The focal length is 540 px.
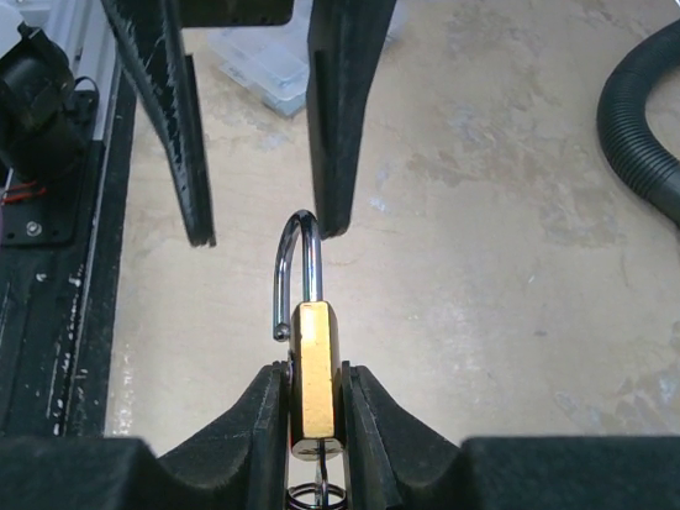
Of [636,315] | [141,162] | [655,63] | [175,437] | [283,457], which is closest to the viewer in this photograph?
[283,457]

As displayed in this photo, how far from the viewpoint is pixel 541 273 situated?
504 millimetres

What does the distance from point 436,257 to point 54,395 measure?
1.151 feet

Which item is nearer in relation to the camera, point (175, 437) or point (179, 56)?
point (179, 56)

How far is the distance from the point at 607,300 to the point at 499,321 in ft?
0.347

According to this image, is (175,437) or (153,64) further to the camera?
(175,437)

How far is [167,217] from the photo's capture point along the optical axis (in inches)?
20.52

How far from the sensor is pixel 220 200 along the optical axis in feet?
1.750

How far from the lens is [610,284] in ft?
1.641

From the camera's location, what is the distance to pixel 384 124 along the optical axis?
59.2 cm

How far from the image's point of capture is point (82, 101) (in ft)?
1.888

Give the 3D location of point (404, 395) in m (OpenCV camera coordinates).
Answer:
(0.052, 0.115, 0.440)

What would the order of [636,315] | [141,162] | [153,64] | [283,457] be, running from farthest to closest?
[141,162] → [636,315] → [153,64] → [283,457]

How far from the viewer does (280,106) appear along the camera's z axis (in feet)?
1.909

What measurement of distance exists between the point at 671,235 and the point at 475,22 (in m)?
0.354

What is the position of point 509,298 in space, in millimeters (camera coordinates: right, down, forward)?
(153, 39, 489)

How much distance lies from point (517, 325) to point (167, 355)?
0.305 metres

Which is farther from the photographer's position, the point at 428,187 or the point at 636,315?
the point at 428,187

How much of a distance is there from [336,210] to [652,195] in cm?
48.7

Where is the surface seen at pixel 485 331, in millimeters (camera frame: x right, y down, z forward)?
(127, 67, 472)

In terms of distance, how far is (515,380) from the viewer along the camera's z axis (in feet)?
1.476

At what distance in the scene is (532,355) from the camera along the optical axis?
0.463m

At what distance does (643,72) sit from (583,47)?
10.0 cm
